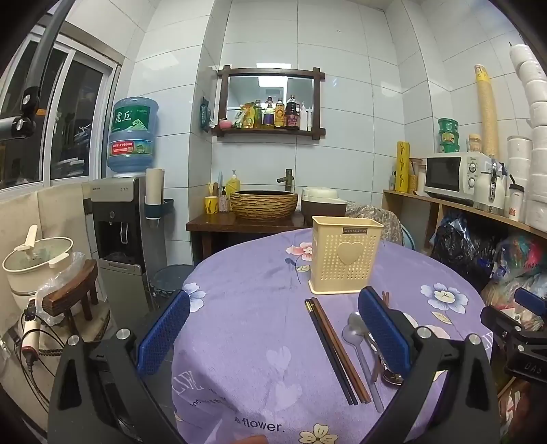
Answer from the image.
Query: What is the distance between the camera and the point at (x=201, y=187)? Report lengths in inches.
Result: approximately 48.7in
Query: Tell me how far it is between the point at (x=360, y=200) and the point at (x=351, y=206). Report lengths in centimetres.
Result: approximately 36.2cm
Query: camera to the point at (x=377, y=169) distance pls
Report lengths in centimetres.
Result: approximately 141.6cm
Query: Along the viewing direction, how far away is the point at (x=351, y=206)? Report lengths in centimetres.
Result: approximately 117.8cm
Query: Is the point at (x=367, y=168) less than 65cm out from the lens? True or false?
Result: false
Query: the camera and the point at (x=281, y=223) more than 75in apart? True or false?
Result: false
